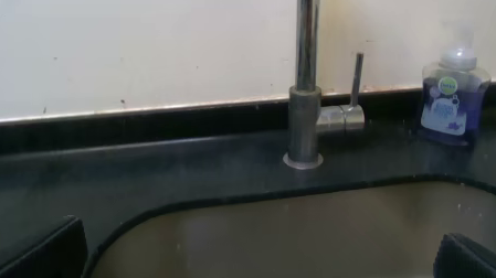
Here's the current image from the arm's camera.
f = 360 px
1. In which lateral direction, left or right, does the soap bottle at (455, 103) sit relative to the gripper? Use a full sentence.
Relative to the gripper, the soap bottle at (455, 103) is on the right.
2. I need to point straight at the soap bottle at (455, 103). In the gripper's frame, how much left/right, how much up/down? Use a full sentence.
The sideways and vertical offset from the gripper's axis to the soap bottle at (455, 103) is 24.2 cm right and 12.4 cm down.
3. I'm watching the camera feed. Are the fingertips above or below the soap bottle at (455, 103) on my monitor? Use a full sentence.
The fingertips appear below the soap bottle at (455, 103) in the camera image.
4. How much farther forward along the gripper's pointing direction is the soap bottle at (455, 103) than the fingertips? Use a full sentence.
Depth-wise, along the approach, the soap bottle at (455, 103) lies in front of the fingers by 34.8 cm.
